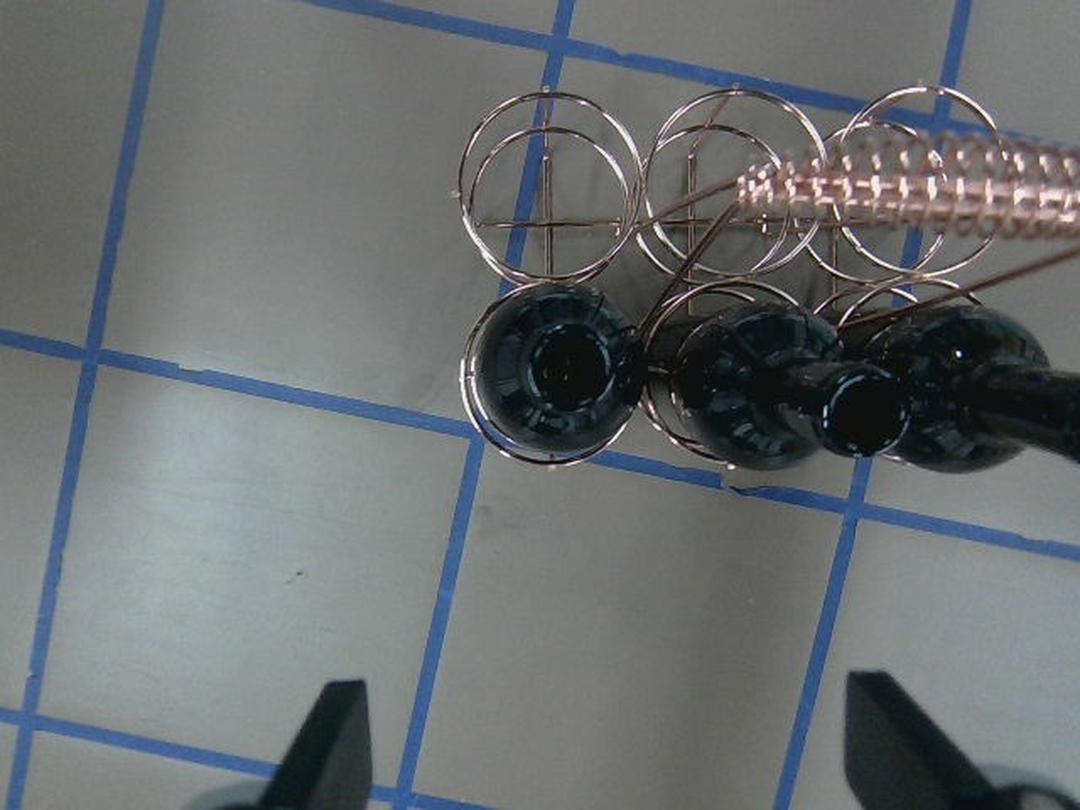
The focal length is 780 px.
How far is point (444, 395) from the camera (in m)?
0.482
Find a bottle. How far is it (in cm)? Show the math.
Pixel: (984, 387)
Edge pixels: (960, 306), (977, 469)
Span in the image = sqrt((977 - 960)**2 + (469 - 306)**2) = 164 px
Real span ~ 6.6 cm
Depth = focal length * real span / span in the image = 780 * 6.6 / 164 = 31.4 cm
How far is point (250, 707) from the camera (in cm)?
49.4
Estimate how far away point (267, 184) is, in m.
0.474
